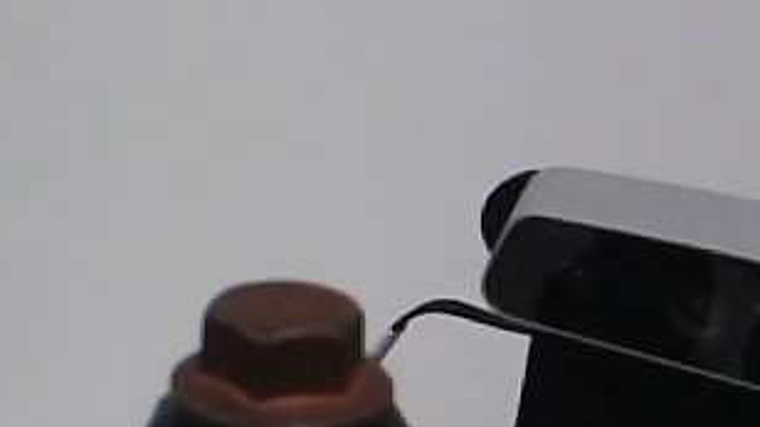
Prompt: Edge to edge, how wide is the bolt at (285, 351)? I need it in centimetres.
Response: 1.4cm

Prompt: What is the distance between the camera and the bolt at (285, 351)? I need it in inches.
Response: 3.9in

